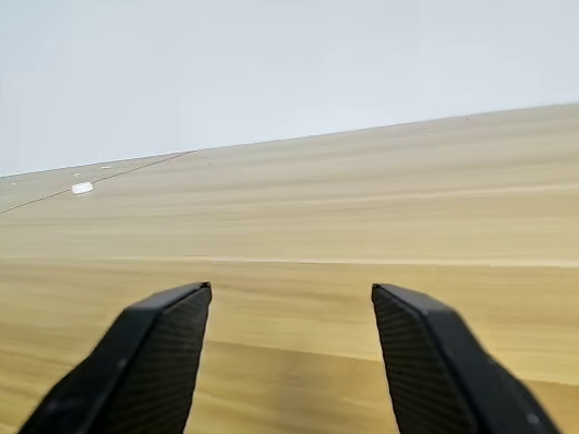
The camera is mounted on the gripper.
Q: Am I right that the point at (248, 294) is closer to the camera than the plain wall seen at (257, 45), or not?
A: yes
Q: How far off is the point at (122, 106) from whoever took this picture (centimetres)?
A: 68.5
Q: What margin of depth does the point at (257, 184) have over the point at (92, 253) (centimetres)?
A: 12.5
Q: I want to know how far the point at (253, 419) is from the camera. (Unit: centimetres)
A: 11.7
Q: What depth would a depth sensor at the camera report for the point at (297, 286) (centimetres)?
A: 19.4
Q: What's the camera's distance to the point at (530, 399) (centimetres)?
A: 5.4
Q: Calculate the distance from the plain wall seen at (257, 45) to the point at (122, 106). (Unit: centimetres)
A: 30.4
